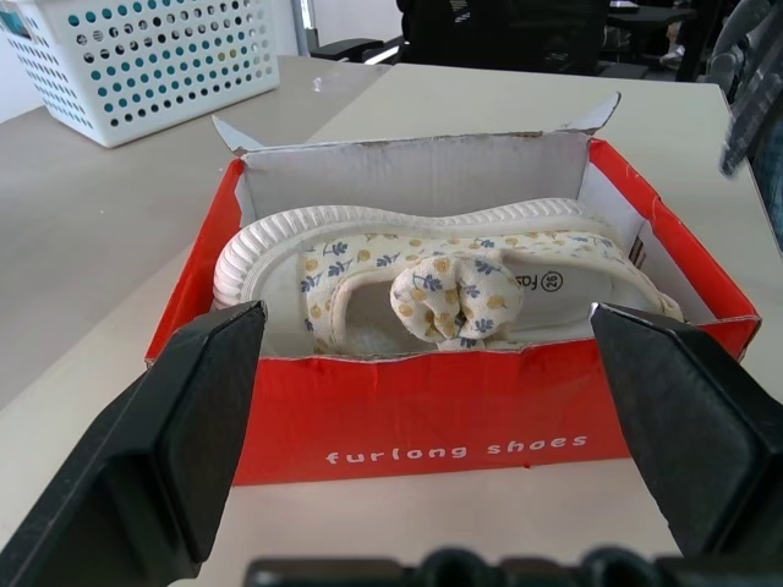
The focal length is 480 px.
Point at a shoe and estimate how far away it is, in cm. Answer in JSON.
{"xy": [357, 281], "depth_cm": 17.4}
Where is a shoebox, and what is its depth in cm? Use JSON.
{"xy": [436, 412], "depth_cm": 16.4}
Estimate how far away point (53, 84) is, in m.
0.477
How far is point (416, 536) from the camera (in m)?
0.172
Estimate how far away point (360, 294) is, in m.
0.180
